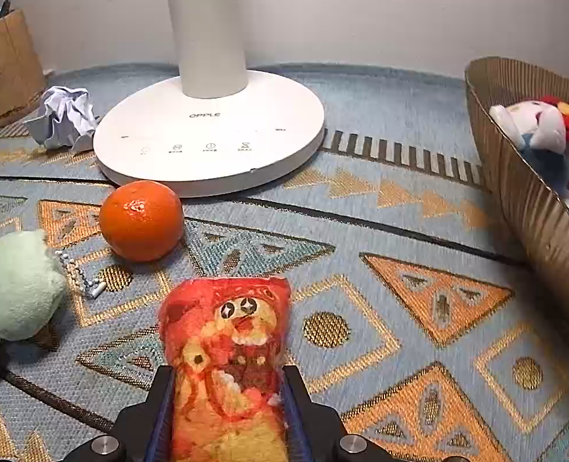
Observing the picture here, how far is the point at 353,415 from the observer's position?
11.6 centimetres

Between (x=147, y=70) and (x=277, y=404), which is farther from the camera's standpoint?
(x=147, y=70)

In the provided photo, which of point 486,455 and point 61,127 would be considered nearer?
point 486,455

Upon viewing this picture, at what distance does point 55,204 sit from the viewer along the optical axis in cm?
19.3

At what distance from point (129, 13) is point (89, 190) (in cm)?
20.5

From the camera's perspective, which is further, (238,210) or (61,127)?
(61,127)

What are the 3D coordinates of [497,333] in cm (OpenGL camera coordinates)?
(10.2, -4.2, -14.1)

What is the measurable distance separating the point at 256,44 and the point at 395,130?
141 mm

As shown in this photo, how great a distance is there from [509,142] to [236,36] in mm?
189

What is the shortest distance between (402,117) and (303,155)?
115 mm

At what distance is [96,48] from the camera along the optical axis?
309 mm

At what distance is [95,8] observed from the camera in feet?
0.900

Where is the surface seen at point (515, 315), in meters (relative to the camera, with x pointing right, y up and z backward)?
(0.117, -0.036, -0.148)

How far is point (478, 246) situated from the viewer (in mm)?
177

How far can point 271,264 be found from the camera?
16.3 centimetres

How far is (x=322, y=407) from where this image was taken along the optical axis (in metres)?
0.089

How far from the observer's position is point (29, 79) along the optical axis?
11.18 inches

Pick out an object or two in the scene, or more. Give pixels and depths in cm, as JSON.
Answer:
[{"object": "glossy round tangerine", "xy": [141, 221], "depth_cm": 14.3}, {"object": "crinkly red-orange snack packet", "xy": [228, 385], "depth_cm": 9.7}, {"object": "white desk lamp", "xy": [208, 147], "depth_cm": 19.9}]
